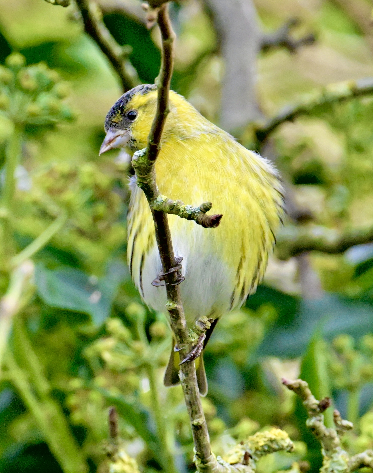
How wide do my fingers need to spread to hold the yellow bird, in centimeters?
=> 6.9
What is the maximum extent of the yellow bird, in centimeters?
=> 13.1
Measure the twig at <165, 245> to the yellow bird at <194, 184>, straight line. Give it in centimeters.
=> 10.6
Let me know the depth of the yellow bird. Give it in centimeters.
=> 40.6
